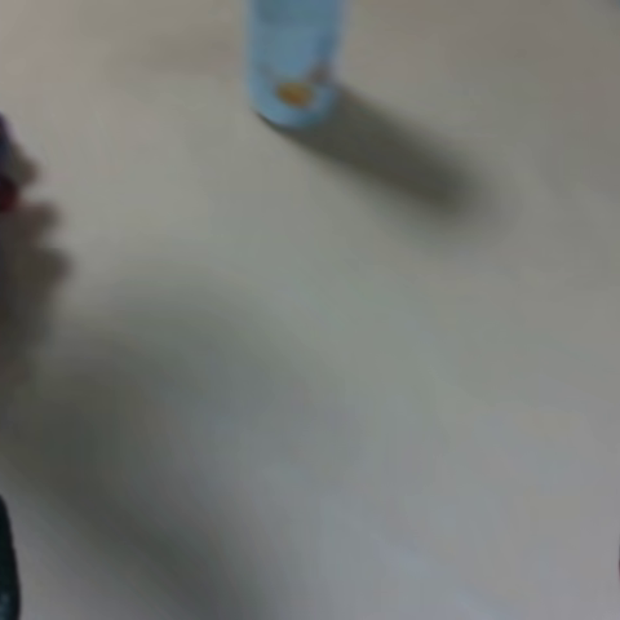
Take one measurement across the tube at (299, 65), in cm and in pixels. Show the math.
Real size ~ 4.5 cm
Edges: (247, 65), (332, 65)
Apparent size = 332 - 247 = 85 px
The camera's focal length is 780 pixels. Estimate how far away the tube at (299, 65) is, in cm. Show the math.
Distance = focal length * real size / apparent size = 780 * 4.5 / 85 = 41.3 cm
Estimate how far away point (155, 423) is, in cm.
37.4
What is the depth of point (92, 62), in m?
0.450
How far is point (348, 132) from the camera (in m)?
0.448
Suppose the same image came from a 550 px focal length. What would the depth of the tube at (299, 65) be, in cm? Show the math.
Distance = focal length * real size / apparent size = 550 * 4.5 / 85 = 29.1 cm
